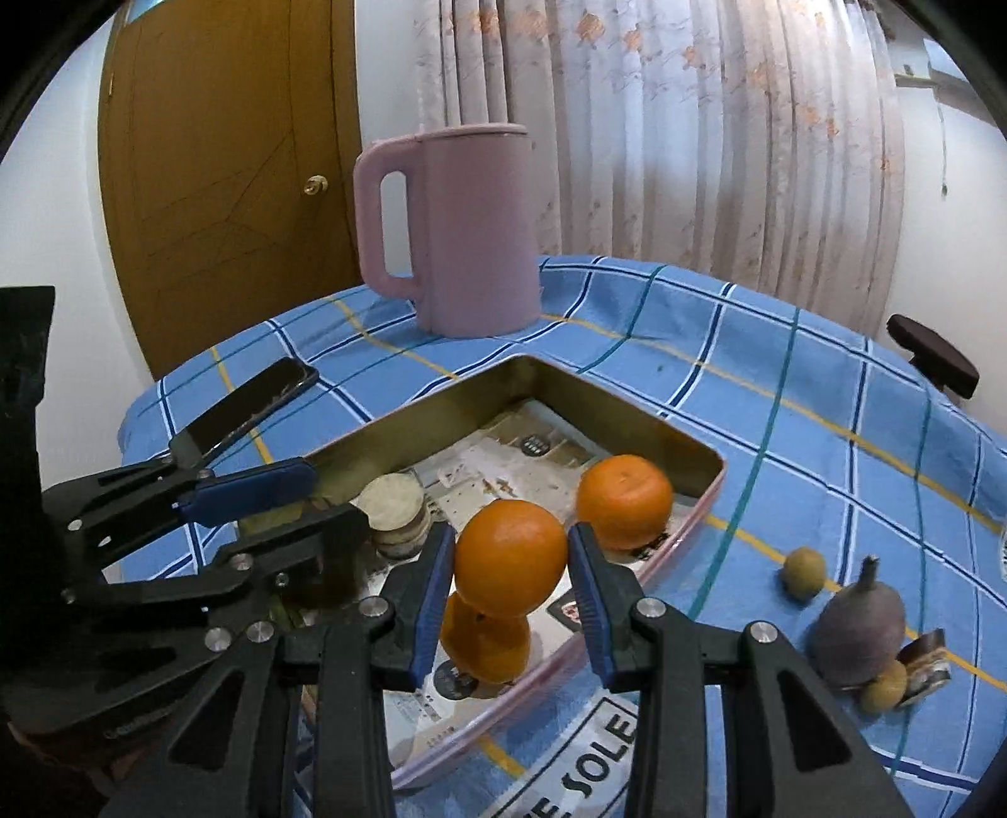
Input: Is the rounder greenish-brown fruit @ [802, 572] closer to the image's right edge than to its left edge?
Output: yes
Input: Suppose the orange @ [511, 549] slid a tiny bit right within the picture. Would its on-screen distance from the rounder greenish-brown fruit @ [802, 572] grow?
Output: no
